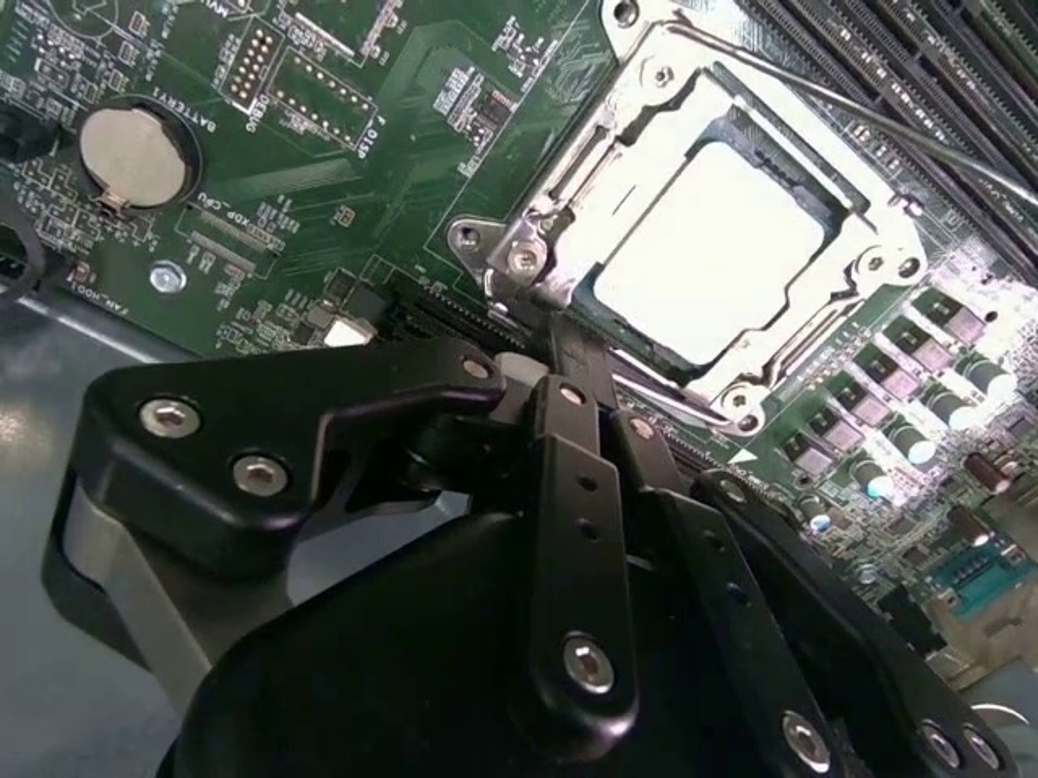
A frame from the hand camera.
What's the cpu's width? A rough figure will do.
4 centimeters.

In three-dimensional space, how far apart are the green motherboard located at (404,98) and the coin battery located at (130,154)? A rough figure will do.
6 centimeters.

